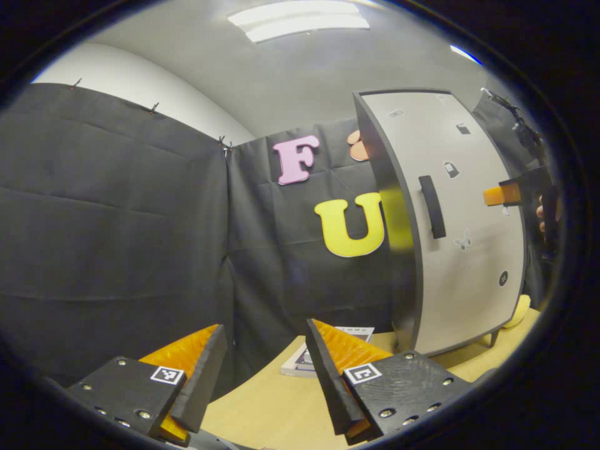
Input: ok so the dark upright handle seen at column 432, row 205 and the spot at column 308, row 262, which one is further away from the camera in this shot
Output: The spot at column 308, row 262 is farther.
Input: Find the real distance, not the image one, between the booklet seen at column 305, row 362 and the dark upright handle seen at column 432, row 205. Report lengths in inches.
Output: 25.7 inches
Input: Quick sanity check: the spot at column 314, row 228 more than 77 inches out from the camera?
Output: No
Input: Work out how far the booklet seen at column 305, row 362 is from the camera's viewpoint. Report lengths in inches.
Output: That's 21.3 inches.
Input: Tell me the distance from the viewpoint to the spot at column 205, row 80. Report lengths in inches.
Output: Looks like 58.7 inches.
